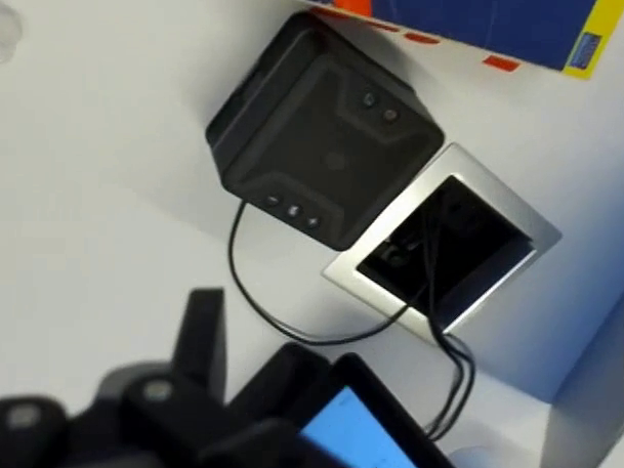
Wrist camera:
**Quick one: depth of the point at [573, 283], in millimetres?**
729

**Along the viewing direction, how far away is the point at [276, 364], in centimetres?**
69.6

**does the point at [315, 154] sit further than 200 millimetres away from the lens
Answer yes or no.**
yes

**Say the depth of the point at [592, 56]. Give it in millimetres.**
539

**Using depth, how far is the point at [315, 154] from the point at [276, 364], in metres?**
0.261

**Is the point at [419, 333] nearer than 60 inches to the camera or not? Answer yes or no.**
yes

